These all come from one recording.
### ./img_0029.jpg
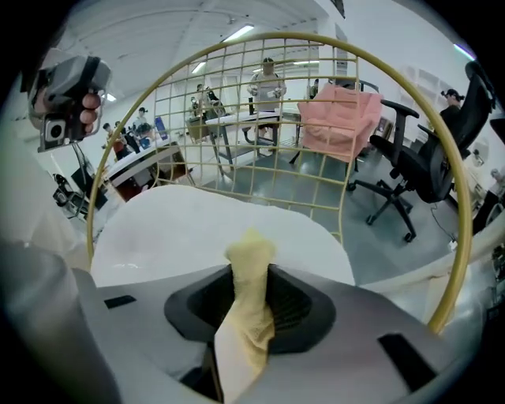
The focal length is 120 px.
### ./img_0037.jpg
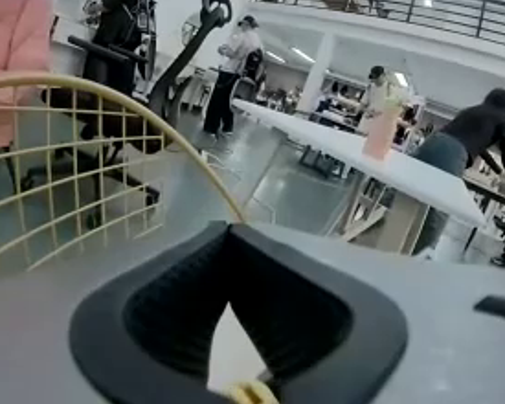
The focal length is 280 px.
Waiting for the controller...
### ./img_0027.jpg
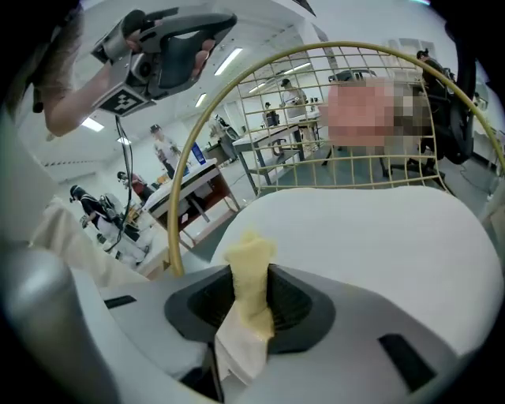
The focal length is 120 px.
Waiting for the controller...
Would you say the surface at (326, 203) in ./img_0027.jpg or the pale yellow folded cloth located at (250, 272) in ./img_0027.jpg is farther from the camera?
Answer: the surface at (326, 203) in ./img_0027.jpg
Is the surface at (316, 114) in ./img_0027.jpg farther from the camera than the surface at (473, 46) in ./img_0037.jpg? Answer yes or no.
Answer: no
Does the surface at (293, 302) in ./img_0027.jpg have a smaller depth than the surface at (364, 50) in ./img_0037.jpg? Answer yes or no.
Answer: yes
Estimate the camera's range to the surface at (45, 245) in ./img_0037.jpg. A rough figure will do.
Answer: 900 mm
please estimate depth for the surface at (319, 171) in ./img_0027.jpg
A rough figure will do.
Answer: 1093 mm
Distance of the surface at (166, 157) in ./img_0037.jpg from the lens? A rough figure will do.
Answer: 2161 mm
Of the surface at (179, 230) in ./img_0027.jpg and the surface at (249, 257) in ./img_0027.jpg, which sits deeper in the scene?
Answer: the surface at (179, 230) in ./img_0027.jpg
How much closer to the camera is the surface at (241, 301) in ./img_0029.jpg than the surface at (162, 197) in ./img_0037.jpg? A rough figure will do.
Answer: 1546 mm
